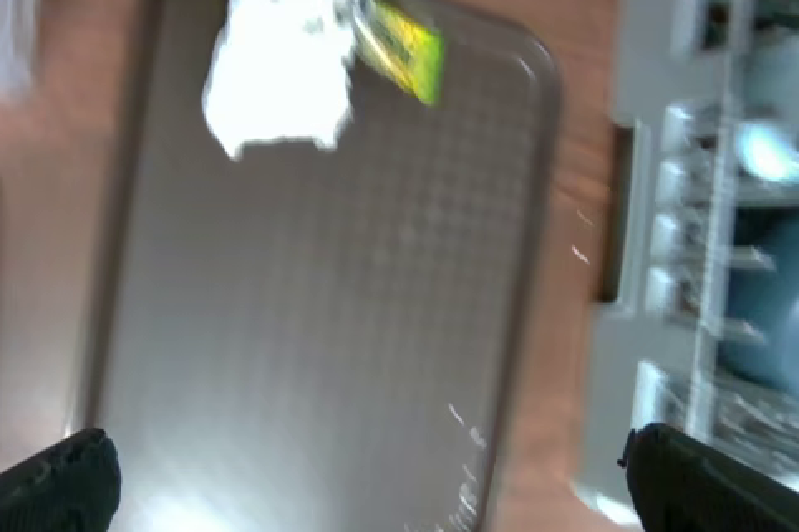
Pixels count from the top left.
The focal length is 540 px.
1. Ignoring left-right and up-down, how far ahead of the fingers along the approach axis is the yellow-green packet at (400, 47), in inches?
roughly 12.5 in
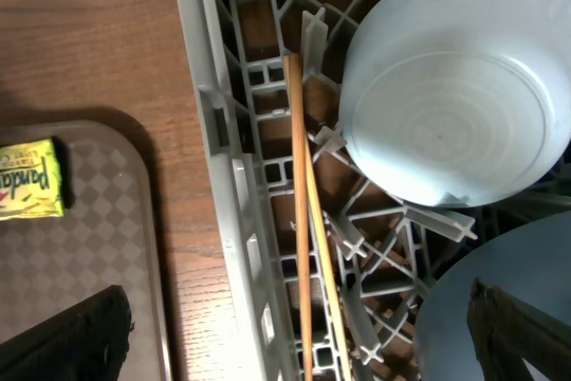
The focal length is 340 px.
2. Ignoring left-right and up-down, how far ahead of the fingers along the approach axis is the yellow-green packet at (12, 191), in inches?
roughly 5.9 in
